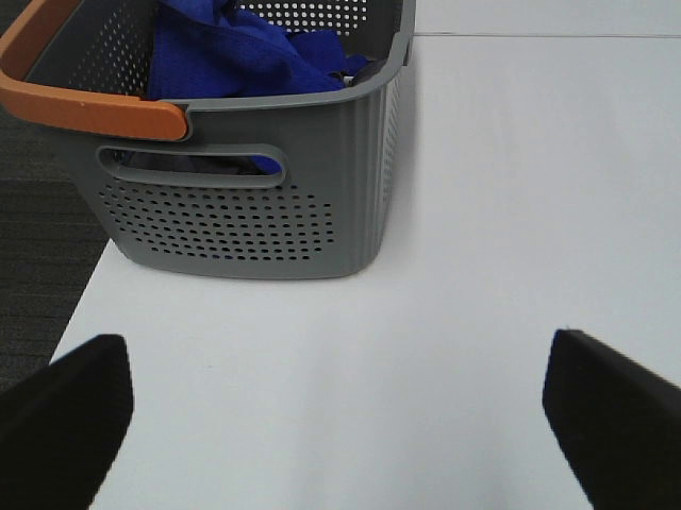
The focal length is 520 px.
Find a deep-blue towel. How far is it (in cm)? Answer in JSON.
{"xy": [229, 54], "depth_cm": 45.9}
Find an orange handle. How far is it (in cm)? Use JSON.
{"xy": [89, 105], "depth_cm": 29.7}
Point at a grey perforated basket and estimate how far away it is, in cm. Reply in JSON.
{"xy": [244, 219], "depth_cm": 37.5}
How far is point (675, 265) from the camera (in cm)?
43.6
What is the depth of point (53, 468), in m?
0.090
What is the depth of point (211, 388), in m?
0.386
